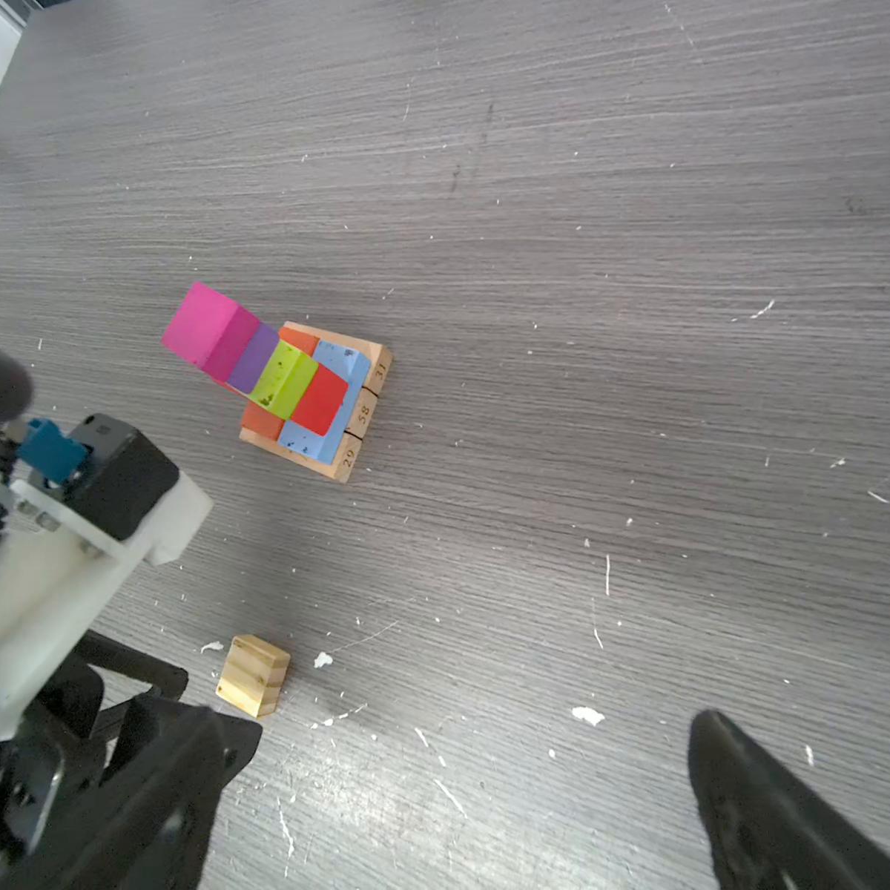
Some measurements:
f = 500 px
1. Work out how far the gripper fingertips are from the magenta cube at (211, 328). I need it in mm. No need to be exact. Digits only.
179
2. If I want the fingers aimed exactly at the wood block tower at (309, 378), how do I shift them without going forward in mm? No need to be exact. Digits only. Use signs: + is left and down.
(+67, -8)
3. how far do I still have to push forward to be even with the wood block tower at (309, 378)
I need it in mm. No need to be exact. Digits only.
164
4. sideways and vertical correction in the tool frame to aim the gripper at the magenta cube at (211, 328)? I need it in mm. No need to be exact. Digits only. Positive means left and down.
(+99, -35)
